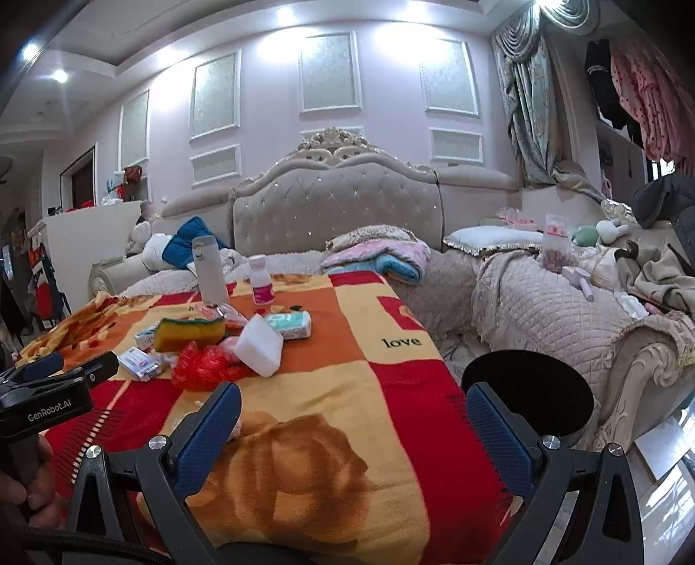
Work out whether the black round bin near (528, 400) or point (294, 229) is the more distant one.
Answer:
Point (294, 229) lies farther out.
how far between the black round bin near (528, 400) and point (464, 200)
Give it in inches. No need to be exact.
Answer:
Approximately 69 in.
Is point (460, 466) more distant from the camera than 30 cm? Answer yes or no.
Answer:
no
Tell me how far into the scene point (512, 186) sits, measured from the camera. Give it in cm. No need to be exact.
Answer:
Around 169 cm.
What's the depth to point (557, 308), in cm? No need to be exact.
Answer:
Somewhere near 70 cm.
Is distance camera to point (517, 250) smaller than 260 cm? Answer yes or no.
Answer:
yes
